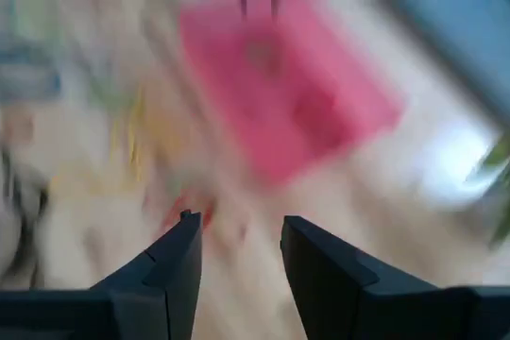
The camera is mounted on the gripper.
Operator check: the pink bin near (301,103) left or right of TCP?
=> right
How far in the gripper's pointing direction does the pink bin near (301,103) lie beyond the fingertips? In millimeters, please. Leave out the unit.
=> 329
